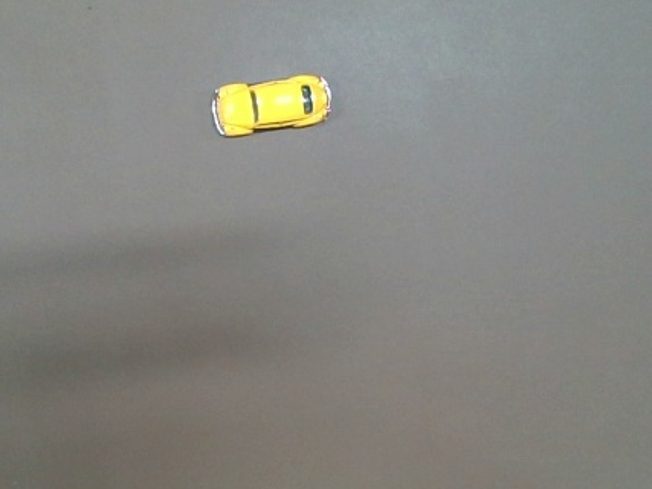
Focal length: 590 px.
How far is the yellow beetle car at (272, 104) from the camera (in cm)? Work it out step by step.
Physical span: about 11.6 cm
Opposite edges: (212, 112), (330, 97)
Span in pixels = sqrt((330 - 212)^2 + (112 - 97)^2) = 119 px
Distance = focal length * physical span / span in pixels = 590 * 11.6 / 119 = 57.5 cm
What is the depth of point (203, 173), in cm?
60.2
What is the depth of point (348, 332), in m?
0.642
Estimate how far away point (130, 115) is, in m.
0.587
